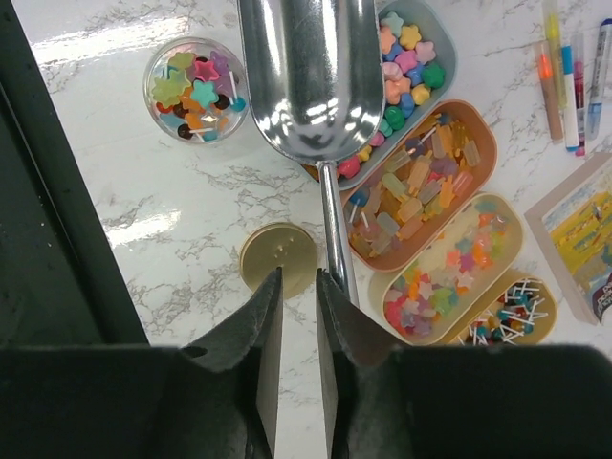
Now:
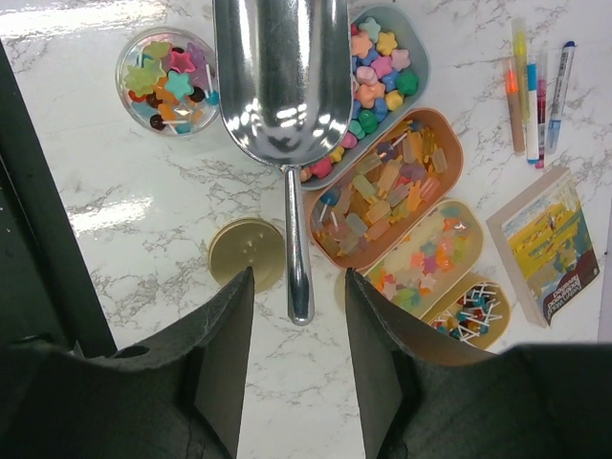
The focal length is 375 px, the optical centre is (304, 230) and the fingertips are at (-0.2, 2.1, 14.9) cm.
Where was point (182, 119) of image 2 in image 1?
[208, 126]
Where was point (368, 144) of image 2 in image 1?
[396, 141]
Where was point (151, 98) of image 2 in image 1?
[178, 109]
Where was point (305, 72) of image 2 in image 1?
[332, 67]
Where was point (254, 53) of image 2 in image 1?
[281, 51]
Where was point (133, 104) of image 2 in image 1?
[161, 116]
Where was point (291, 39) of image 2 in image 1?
[316, 35]
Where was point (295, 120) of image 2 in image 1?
[325, 117]
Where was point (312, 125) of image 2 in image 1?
[343, 120]
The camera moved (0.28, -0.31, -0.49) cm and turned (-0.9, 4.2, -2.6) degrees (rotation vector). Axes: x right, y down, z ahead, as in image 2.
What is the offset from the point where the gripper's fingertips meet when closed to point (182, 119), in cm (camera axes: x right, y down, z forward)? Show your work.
Match in image 1: (208, 126)
Lens distortion: small
Corrected for the turn = (208, 126) rotated by (0.9, -4.2, 2.6) degrees = (183, 112)
Disparity in y = 112 - 119 = -7 px, too small to triangulate
Depth ≈ 33.1 cm
Right of the camera ≈ -10.9 cm
Down from the camera ≈ -9.9 cm
From the fingertips = (right, down, depth) - fingertips = (-10.9, -9.9, 33.1) - (-0.2, 2.1, 14.9) = (-10.7, -12.0, 18.2) cm
Is that point where the fingertips would close? no
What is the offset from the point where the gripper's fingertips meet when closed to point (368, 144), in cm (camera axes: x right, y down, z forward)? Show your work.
Match in image 1: (396, 141)
Lens distortion: small
Corrected for the turn = (396, 141) rotated by (0.9, -4.2, 2.6) degrees = (372, 140)
Disparity in x = 372 - 368 = 4 px, too small to triangulate
Depth ≈ 37.2 cm
Right of the camera = (x - centre x) × depth / focal length = (368 - 304) × 37.2 / 375 = 6.3 cm
Down from the camera = (y - centre y) × depth / focal length = (144 - 230) × 37.2 / 375 = -8.5 cm
From the fingertips = (right, down, depth) - fingertips = (6.3, -8.5, 37.2) - (-0.2, 2.1, 14.9) = (6.5, -10.6, 22.3) cm
Is that point where the fingertips would close? no
